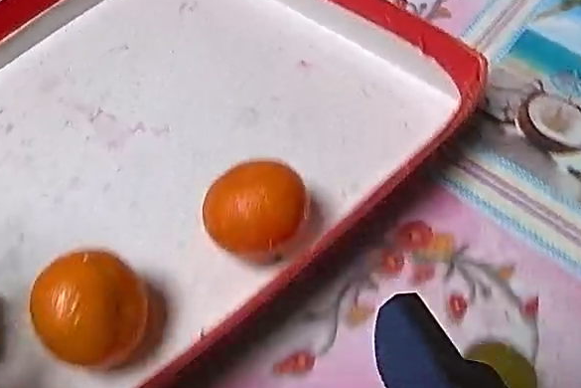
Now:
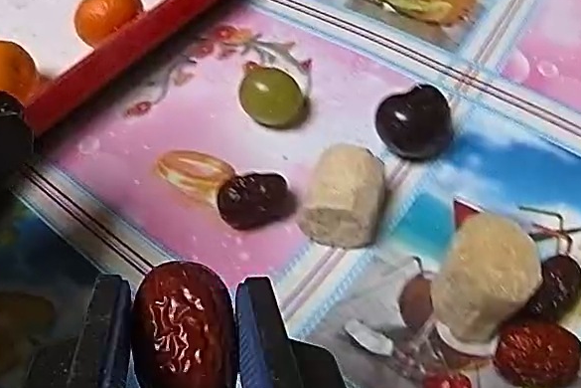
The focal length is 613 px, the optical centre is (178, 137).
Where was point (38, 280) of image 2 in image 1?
out of view
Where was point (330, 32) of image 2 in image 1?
[558, 247]
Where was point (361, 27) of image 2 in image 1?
out of view
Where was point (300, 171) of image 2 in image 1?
out of view
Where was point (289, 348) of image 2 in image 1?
on the gripper
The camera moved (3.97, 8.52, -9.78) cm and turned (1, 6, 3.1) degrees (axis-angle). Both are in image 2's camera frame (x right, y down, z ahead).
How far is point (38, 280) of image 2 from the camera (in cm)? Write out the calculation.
Same point in image 1: out of view, so can't triangulate
Depth ≈ 23.0 cm
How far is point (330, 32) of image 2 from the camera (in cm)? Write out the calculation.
Same point in image 1: (558, 247)
Lens distortion: too large to triangulate
Depth ≈ 28.5 cm
